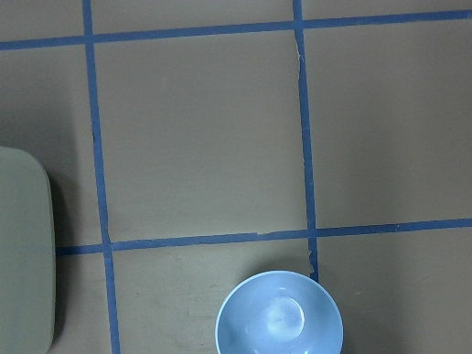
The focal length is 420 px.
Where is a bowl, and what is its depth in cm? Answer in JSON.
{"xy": [279, 328], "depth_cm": 50.7}
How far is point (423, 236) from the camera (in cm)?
49.9
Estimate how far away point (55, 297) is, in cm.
49.1
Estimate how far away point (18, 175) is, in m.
0.435
